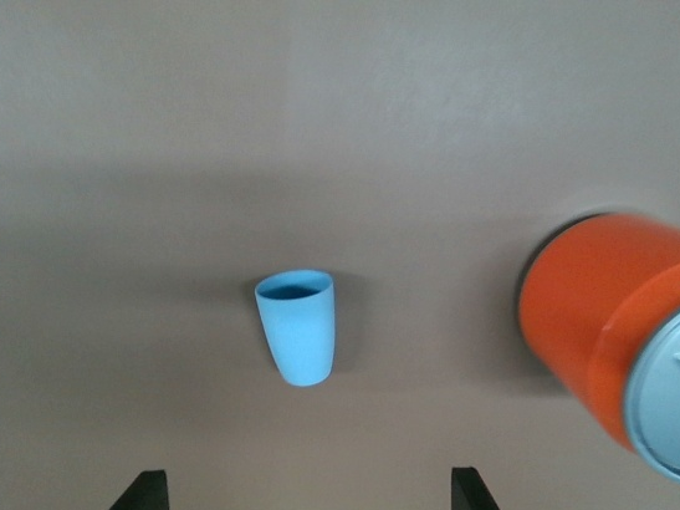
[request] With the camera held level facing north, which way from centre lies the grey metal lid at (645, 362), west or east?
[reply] east
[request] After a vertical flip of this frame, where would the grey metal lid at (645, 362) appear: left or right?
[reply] right
